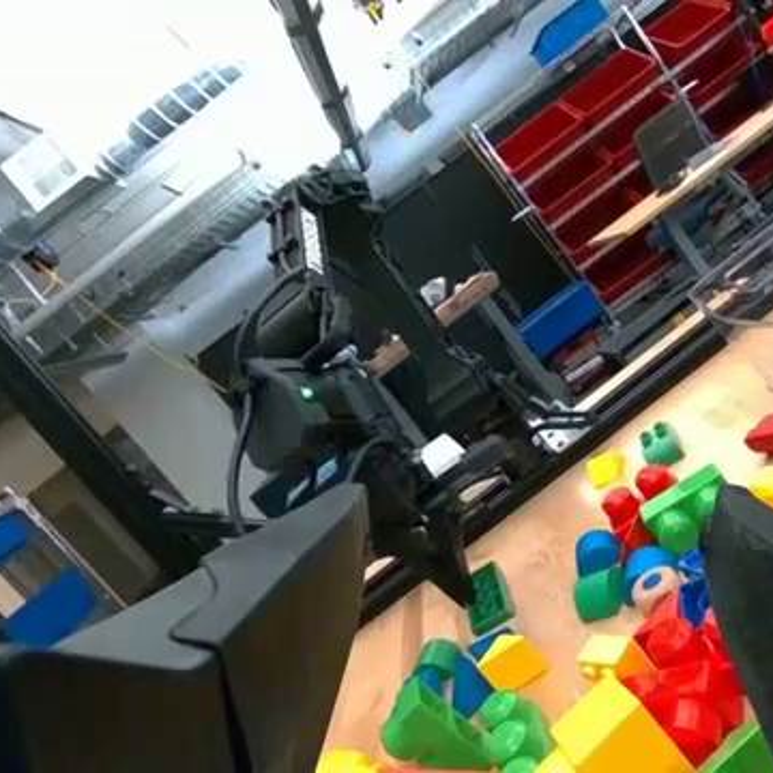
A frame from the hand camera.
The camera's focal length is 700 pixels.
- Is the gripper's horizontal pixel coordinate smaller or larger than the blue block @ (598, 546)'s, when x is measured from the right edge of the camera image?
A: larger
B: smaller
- A
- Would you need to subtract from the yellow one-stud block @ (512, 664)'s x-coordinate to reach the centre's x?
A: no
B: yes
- B
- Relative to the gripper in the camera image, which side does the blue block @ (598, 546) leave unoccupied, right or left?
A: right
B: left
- B
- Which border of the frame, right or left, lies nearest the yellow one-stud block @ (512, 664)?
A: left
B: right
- B
